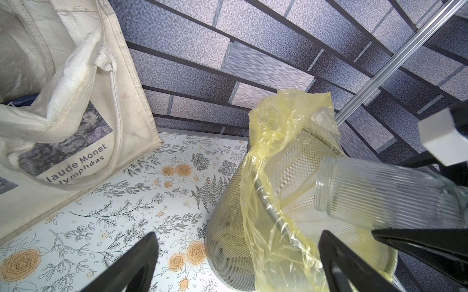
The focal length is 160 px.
Input: Should the end effector go left or right so it's aligned with the yellow plastic bag at pixel column 295, row 135?
Output: right
Input: The yellow plastic bag at pixel column 295, row 135: still ahead of the fingertips after they advance 300 mm in the direction they face? (yes/no)
Output: No.
